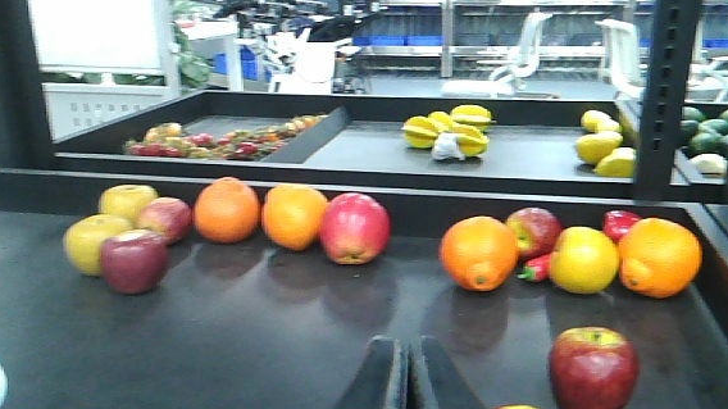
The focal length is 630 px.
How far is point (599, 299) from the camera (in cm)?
77.2
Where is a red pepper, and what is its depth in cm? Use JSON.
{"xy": [619, 221], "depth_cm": 84.1}
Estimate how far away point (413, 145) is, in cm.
147.6
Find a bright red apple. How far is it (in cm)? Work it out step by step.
Location: (354, 230)
Edges: (354, 192), (354, 263)
Span in pixels = 263 - 192 = 71 px
Actual span: about 9.5 cm
Depth = focal length * actual span / span in pixels = 630 * 9.5 / 71 = 84.3 cm
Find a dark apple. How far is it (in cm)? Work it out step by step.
Location: (135, 253)
Edges: (134, 230), (134, 294)
Span in pixels = 294 - 230 = 64 px
Actual span: about 7.9 cm
Depth = focal length * actual span / span in pixels = 630 * 7.9 / 64 = 77.8 cm
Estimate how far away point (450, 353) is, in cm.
65.8
